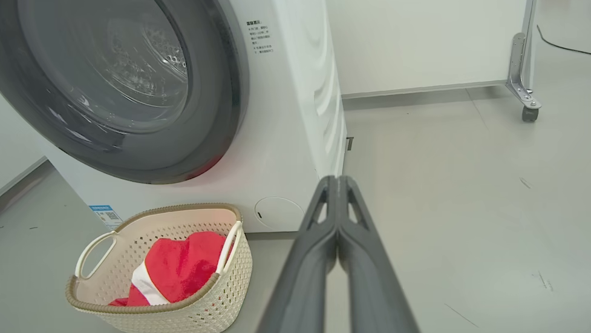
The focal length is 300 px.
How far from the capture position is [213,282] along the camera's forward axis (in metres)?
0.44

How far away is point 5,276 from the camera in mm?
797

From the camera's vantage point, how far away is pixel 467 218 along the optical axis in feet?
1.92

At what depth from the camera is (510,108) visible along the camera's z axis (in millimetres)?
859

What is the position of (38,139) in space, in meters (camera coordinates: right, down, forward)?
(-0.503, -0.053, 0.610)

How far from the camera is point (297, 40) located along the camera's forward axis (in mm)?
449

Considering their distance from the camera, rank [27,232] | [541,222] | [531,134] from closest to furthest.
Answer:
[541,222] → [531,134] → [27,232]

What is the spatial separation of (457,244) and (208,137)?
484mm

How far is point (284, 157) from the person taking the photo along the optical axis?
0.51 metres

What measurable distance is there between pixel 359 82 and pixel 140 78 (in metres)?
0.69

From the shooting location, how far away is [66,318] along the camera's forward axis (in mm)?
640

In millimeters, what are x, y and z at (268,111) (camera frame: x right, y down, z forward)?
(-41, -85, 457)

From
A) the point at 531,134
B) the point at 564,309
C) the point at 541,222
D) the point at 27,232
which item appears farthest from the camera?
the point at 27,232

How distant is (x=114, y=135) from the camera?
54.2 centimetres

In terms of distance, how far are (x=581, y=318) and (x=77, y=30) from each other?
0.89 metres

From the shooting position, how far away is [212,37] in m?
0.36

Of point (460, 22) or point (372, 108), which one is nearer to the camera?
point (460, 22)

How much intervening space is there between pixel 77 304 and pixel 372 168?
65.0 cm

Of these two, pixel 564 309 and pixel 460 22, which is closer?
pixel 564 309

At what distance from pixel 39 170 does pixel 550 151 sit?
1792 millimetres

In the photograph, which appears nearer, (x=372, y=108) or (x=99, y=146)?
(x=99, y=146)

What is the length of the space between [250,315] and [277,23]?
18.60 inches

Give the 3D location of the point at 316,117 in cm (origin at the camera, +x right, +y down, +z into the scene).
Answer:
(3.7, -8.7, 52.5)
